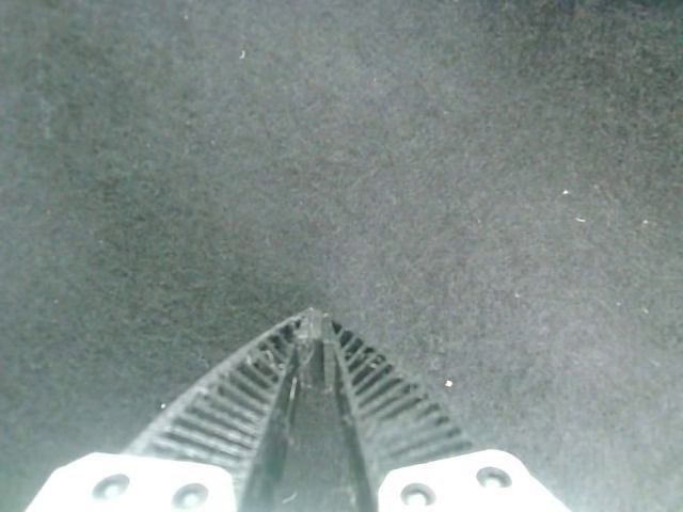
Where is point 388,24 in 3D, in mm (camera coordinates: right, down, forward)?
(11, -80, 166)

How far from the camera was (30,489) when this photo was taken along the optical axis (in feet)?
0.446

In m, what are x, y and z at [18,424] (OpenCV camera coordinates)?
(-0.098, 0.049, 0.139)

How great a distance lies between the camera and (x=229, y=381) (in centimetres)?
10.1

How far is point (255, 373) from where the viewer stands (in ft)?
0.342

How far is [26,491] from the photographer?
0.136 m

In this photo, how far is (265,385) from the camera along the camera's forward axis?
0.102 m

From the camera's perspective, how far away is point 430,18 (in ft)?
0.545

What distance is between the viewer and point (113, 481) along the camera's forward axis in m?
0.076

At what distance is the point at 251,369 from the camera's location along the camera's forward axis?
0.105m

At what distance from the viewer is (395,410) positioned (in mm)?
96
